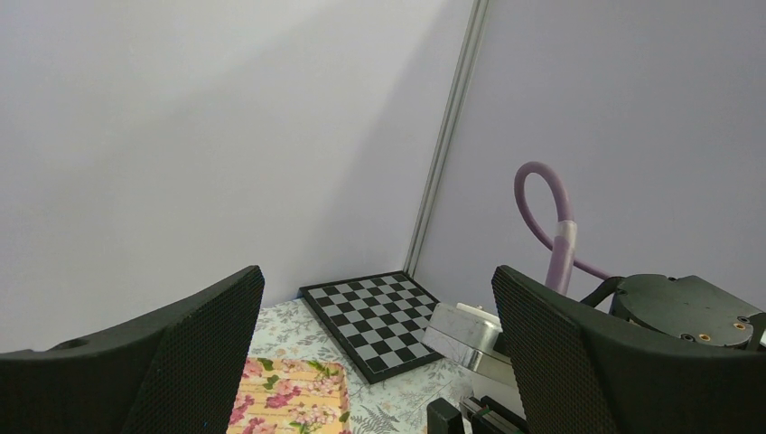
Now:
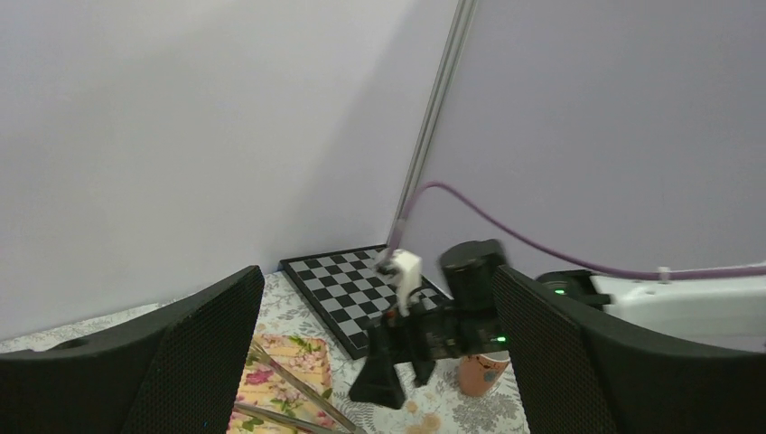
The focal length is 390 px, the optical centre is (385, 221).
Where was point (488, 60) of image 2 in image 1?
[494, 90]
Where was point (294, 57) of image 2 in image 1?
[311, 97]
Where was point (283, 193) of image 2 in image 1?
[301, 223]
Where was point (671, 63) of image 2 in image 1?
[671, 88]
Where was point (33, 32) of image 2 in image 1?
[85, 88]
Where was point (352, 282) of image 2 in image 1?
[369, 308]
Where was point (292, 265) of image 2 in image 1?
[310, 292]
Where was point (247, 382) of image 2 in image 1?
[267, 405]
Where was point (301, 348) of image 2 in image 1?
[319, 372]
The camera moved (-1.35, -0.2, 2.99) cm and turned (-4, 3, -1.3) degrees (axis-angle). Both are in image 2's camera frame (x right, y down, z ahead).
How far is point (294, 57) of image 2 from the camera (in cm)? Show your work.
Match in image 1: (311, 97)
Lens distortion: small
Without the rotation = (311, 97) rotated by (4, -3, 1.3) degrees = (291, 63)
Parallax in y = 63 - 57 = 6 px, too small to triangulate
Depth ≈ 67.6 cm
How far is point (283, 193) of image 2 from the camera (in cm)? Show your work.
Match in image 1: (301, 223)
Lens distortion: small
Without the rotation = (301, 223) rotated by (4, -3, 1.3) degrees = (279, 193)
Parallax in x = 279 - 283 = -4 px, too small to triangulate
Depth ≈ 79.9 cm
